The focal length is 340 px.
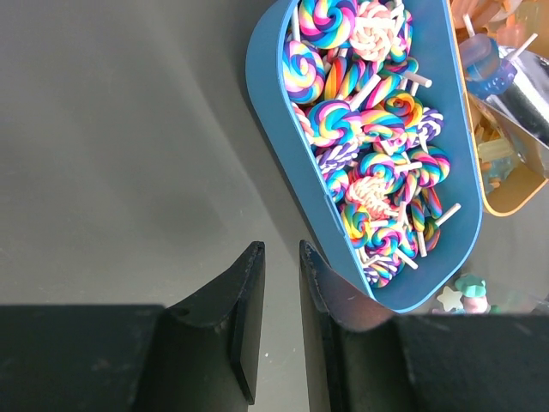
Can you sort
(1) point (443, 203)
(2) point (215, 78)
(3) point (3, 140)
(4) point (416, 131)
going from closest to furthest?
(3) point (3, 140) → (2) point (215, 78) → (4) point (416, 131) → (1) point (443, 203)

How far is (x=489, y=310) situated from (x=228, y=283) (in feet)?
1.107

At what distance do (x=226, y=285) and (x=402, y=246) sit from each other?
0.158 m

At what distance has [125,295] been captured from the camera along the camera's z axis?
16.6 cm

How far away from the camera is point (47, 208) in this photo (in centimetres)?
14.1

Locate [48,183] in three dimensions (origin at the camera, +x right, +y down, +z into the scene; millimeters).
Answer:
(-97, -10, 139)

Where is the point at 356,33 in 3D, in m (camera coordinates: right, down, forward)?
(0.034, -0.077, 0.148)

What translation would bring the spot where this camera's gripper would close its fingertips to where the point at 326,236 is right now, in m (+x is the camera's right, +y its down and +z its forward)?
(0.025, -0.003, 0.037)

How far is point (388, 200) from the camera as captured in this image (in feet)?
0.712

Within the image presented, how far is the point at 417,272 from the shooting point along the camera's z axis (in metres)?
0.226

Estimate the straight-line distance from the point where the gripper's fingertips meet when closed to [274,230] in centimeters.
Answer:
4.9

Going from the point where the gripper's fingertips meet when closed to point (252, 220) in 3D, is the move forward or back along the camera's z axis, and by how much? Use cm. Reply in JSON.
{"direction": "forward", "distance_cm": 4.0}

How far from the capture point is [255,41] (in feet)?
0.475

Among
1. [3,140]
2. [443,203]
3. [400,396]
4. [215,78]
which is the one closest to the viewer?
[400,396]

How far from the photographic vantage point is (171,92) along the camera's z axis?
0.153 metres

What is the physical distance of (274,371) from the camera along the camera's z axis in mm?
226

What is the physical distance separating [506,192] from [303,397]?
218 mm

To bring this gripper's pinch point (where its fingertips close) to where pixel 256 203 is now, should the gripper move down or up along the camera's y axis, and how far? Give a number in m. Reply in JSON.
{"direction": "up", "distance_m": 0.021}

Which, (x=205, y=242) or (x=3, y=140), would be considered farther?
(x=205, y=242)

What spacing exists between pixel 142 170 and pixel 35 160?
4.1 cm

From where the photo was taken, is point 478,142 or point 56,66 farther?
point 478,142

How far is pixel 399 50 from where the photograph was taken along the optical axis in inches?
6.66

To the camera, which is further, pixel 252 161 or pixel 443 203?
pixel 443 203

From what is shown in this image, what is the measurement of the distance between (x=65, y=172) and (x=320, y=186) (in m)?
0.110

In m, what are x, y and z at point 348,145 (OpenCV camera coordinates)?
(0.033, -0.029, 0.160)

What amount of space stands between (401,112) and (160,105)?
0.126 meters

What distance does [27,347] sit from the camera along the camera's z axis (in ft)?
0.105
